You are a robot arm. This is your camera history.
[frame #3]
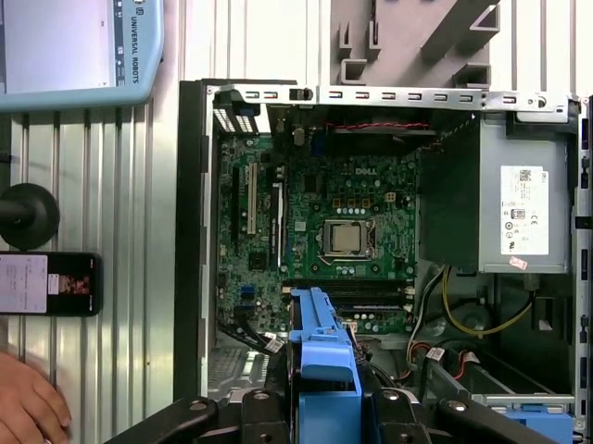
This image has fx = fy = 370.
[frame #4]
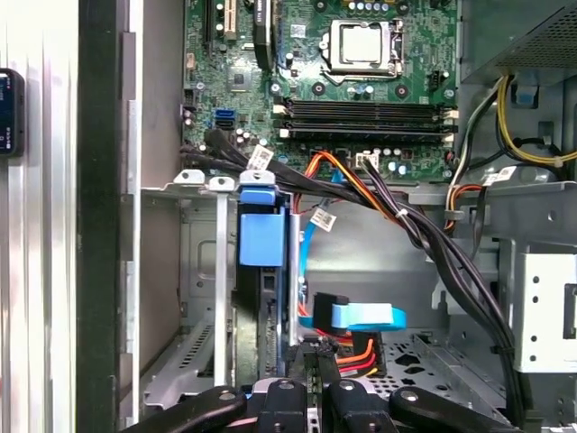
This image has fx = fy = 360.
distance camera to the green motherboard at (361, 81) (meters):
0.317
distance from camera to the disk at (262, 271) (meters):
0.184
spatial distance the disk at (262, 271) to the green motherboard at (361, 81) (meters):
0.215
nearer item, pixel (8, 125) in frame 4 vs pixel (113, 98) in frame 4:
pixel (113, 98) in frame 4
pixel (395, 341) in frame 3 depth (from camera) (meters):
0.461
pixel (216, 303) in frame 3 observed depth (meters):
0.442
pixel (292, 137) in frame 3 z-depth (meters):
0.450
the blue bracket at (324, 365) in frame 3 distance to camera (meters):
0.120
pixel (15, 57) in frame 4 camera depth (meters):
0.329
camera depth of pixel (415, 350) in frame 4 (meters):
0.311
